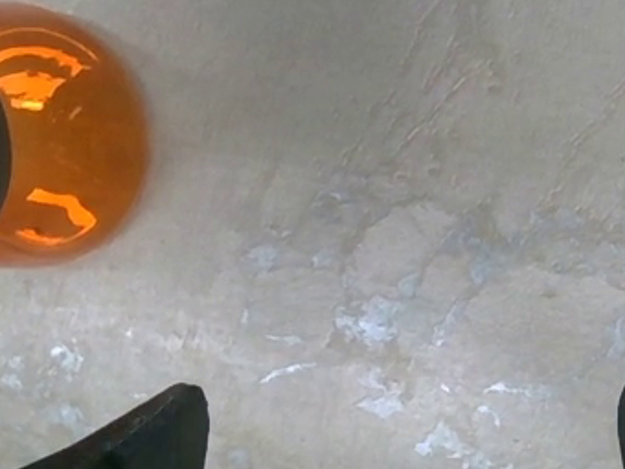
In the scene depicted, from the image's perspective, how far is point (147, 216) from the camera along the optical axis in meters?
0.303

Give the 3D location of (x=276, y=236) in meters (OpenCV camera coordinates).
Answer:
(-0.012, 0.001, 0.295)

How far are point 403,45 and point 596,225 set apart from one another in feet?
0.299

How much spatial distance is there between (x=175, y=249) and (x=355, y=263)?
0.218ft

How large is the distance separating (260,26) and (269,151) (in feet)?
0.138

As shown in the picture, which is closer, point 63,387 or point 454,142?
point 454,142

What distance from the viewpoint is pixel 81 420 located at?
31.9 cm

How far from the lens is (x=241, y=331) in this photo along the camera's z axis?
302mm

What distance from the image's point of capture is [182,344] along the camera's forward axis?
30.7cm

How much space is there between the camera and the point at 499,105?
0.899 feet

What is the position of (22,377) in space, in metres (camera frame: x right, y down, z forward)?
(-0.111, 0.056, 0.321)

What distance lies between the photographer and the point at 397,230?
286 mm

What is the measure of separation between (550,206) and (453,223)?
35 mm

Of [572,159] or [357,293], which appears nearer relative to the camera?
[572,159]

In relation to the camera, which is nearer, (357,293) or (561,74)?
(561,74)

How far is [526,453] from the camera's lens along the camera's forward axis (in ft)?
0.941

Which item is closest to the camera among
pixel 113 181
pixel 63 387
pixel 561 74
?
pixel 561 74

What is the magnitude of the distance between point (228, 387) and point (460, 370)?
0.088 metres

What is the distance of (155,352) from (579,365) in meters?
0.159

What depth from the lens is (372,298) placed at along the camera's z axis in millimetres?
291

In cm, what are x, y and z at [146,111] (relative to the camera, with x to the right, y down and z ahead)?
(-5.7, -4.3, 29.8)

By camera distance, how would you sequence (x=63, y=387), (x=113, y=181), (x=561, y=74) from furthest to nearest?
(x=63, y=387), (x=113, y=181), (x=561, y=74)

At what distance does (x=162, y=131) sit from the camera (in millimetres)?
298
